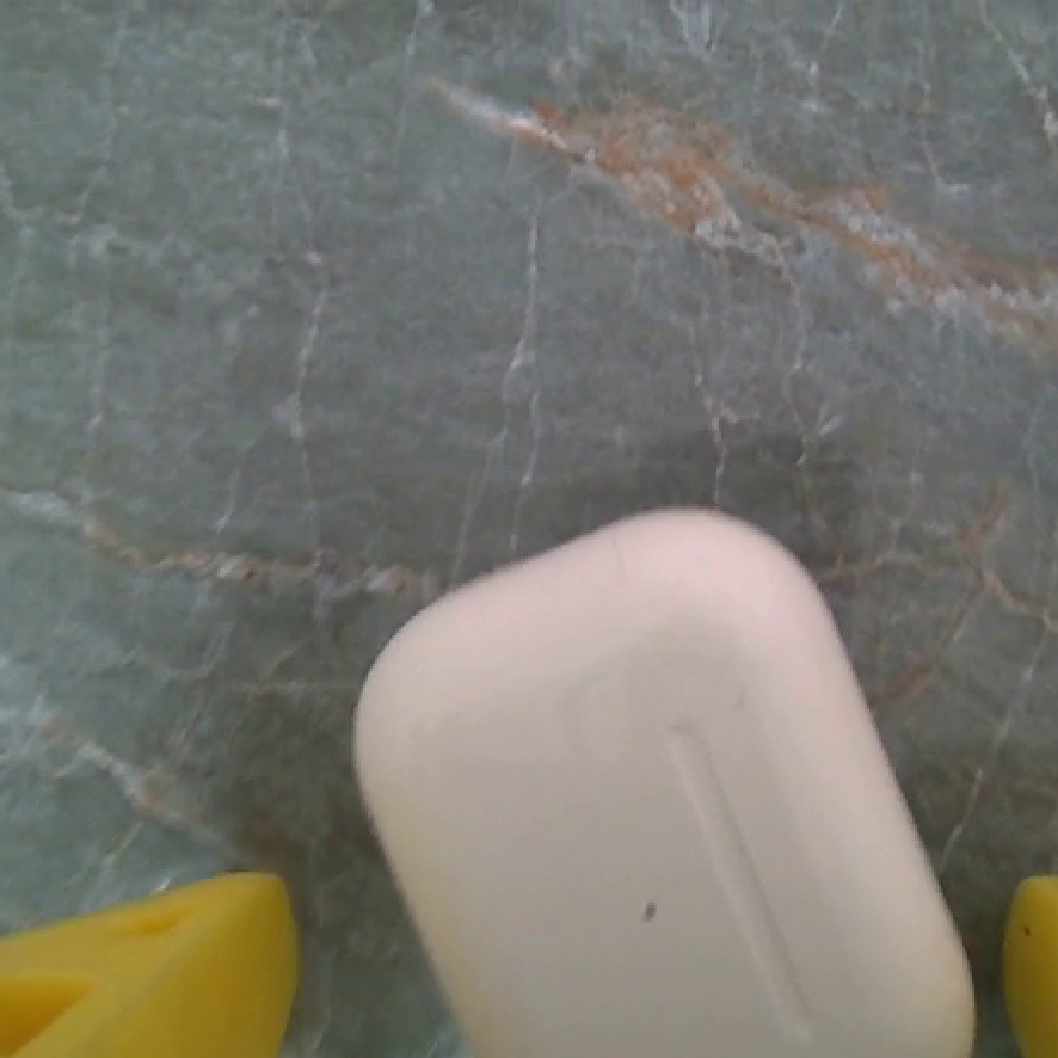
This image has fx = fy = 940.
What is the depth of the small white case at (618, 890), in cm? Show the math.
True size ≈ 4.2 cm
Endpoints: (433, 964), (895, 781)
Apparent size = √((895 - 433)² + (964 - 781)²) = 497 px
Depth = focal length × true size / apparent size = 940 × 4.2 / 497 = 7.9 cm
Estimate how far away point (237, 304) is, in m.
0.10
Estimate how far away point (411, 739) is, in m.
0.08
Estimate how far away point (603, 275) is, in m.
0.09
